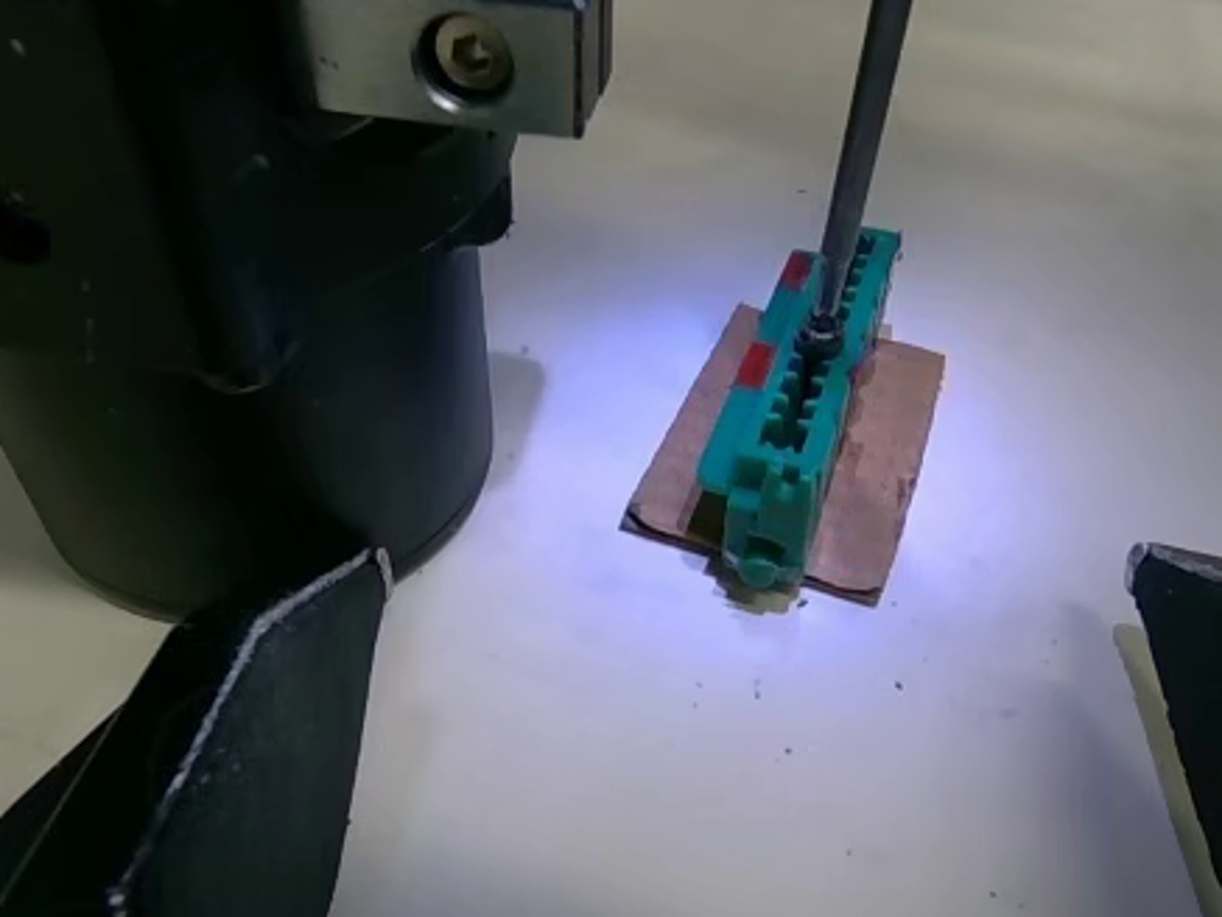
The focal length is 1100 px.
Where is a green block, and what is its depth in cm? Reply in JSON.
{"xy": [778, 434], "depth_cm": 11.2}
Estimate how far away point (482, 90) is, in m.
0.07
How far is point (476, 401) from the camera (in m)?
0.11
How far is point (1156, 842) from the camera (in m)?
0.10
